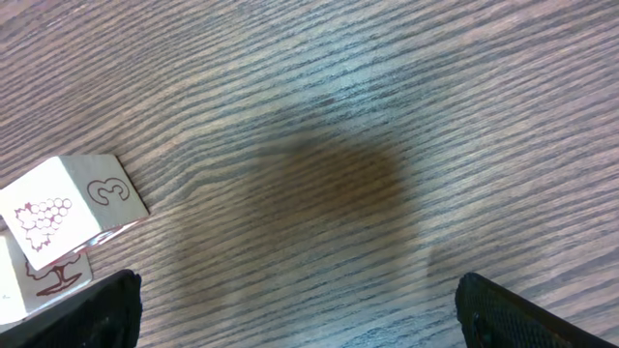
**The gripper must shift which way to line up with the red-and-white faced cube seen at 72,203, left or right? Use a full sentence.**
Relative to my fingers, the red-and-white faced cube seen at 72,203 is on my left.

